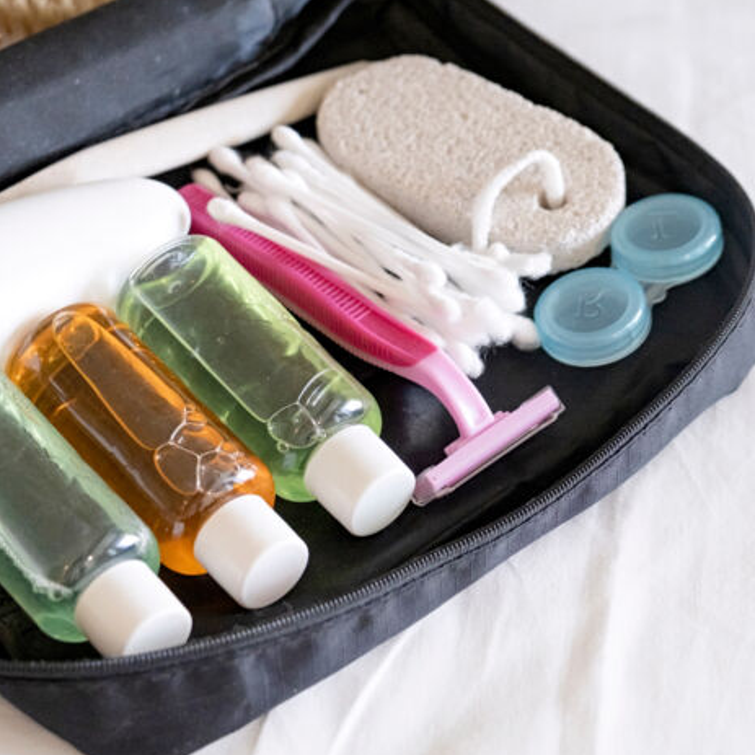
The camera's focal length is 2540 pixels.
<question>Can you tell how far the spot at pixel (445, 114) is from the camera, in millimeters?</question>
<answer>727 mm</answer>
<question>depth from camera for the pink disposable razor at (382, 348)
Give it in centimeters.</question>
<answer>65.9 cm</answer>
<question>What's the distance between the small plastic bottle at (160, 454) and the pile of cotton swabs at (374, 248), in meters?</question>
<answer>0.098 m</answer>
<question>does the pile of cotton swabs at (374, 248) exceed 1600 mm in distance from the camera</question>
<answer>No</answer>
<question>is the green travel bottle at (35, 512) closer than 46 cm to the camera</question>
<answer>No</answer>
